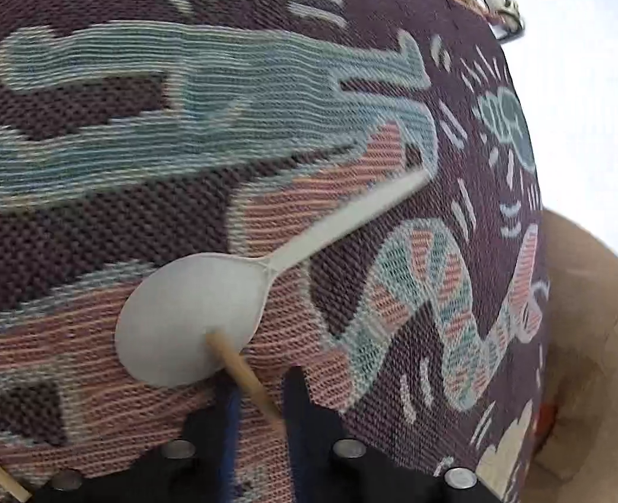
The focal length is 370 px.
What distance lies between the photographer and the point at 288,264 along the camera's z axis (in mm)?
134

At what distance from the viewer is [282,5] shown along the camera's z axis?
143 mm

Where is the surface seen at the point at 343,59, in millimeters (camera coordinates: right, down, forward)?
(19, -94, 162)

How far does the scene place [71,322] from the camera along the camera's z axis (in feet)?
0.296

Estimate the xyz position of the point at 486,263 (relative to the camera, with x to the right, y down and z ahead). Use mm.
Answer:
(118, 6, 222)

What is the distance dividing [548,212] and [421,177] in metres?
0.398

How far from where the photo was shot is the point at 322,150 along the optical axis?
148mm

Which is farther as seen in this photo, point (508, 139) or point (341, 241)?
point (508, 139)

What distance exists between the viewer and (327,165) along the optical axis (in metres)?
0.149

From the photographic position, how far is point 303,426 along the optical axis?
0.295 ft

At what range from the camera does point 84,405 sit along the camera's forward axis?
8.9cm

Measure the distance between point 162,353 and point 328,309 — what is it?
66 mm

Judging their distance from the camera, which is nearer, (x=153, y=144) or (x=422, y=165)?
(x=153, y=144)

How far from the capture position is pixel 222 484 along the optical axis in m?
0.065

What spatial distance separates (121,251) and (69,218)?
0.065ft

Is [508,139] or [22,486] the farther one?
[508,139]

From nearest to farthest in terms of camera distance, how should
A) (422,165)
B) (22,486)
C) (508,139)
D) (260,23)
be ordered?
(22,486) < (260,23) < (422,165) < (508,139)

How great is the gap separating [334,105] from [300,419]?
12.8 cm

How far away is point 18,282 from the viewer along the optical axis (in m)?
0.081

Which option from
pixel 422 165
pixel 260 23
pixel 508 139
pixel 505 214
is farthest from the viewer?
pixel 508 139

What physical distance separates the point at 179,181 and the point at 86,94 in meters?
0.045

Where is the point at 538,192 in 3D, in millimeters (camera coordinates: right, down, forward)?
(227, -62, 305)
